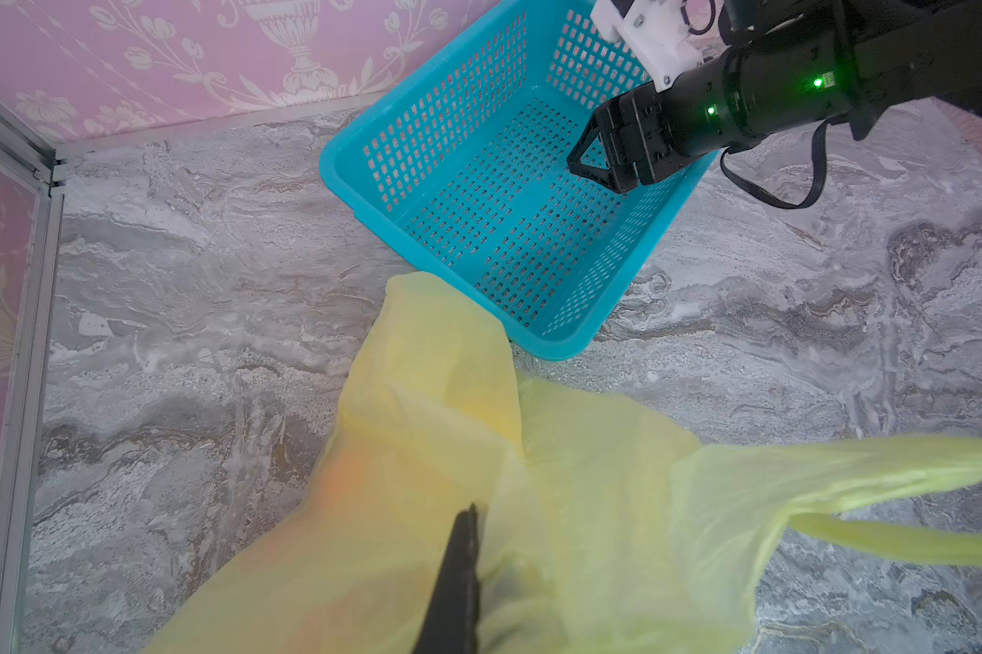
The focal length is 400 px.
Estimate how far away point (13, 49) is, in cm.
37.7
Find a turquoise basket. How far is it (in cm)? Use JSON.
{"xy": [446, 165], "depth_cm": 45.5}
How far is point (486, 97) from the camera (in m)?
0.459
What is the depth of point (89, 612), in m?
0.295
